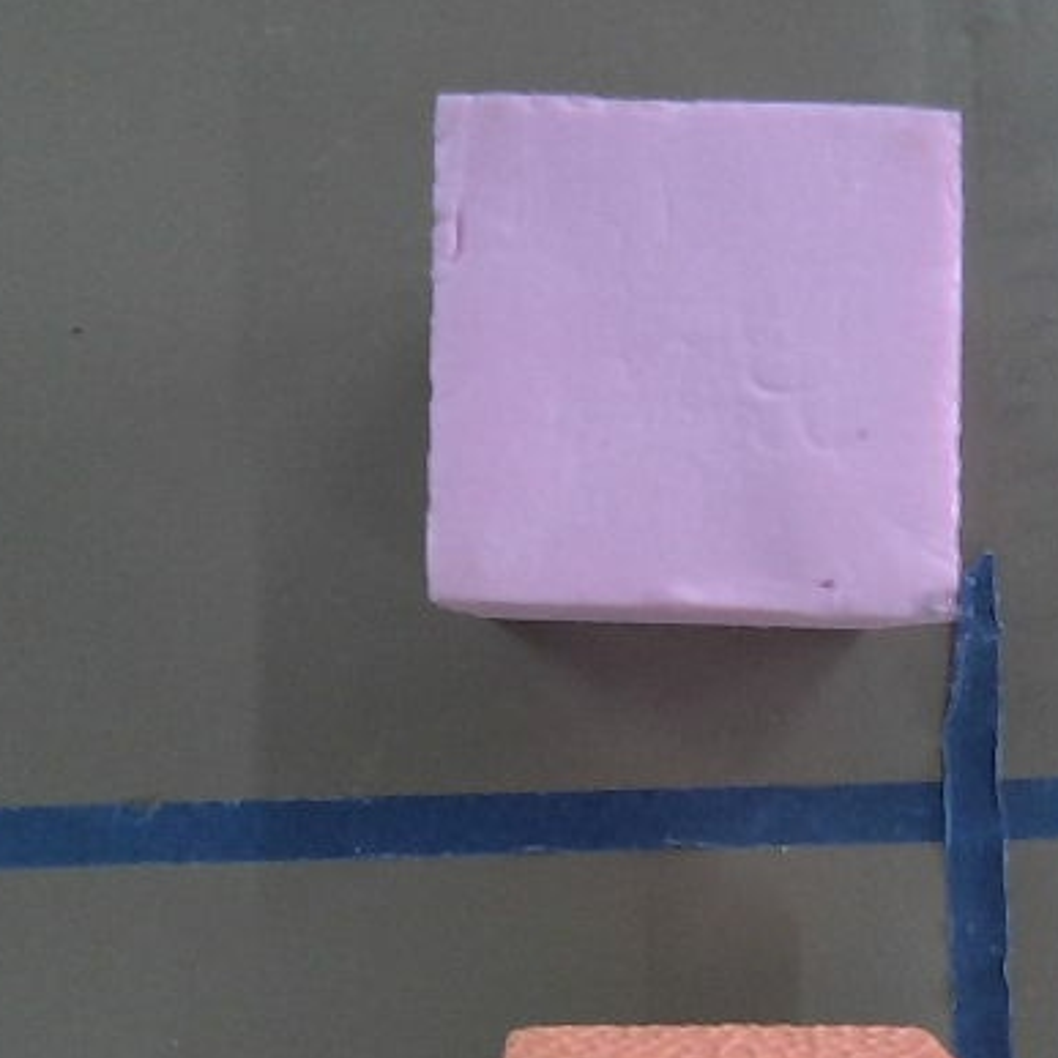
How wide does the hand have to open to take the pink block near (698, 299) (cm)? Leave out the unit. 6.1
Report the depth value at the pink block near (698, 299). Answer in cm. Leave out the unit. 14.8
